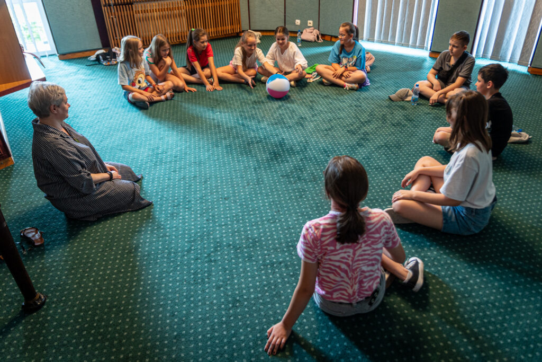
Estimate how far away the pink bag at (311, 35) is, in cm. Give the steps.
Edges: (301, 35), (321, 35)
Actual size ≈ 32.4 cm
Size in the image = 321 - 301 = 20 px
Focal length ≈ 380 px
Distance = focal length * actual size / size in the image = 380 * 32.4 / 20 = 615.6 cm
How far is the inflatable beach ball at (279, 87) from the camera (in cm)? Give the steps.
Edges: (278, 73), (278, 98)
Actual size ≈ 26.5 cm
Size in the image = 98 - 73 = 25 px
Distance = focal length * actual size / size in the image = 380 * 26.5 / 25 = 402.8 cm
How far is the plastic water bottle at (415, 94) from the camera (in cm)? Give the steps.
Edges: (416, 83), (414, 105)
Actual size ≈ 22.7 cm
Size in the image = sqrt((416 - 414)^2 + (105 - 83)^2) = 22 px
Distance = focal length * actual size / size in the image = 380 * 22.7 / 22 = 392.1 cm
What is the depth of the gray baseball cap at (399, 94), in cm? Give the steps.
Edges: (388, 96), (411, 96)
Actual size ≈ 24.1 cm
Size in the image = 411 - 388 = 23 px
Distance = focal length * actual size / size in the image = 380 * 24.1 / 23 = 398.2 cm
